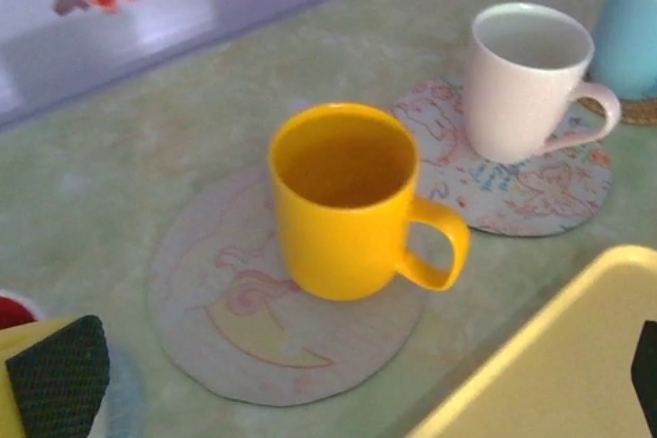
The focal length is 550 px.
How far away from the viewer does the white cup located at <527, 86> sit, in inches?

13.8 in

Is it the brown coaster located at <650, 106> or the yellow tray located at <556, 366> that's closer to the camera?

the yellow tray

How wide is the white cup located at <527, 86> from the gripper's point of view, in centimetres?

9.1 cm

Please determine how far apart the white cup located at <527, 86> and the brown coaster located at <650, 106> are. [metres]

0.192 m

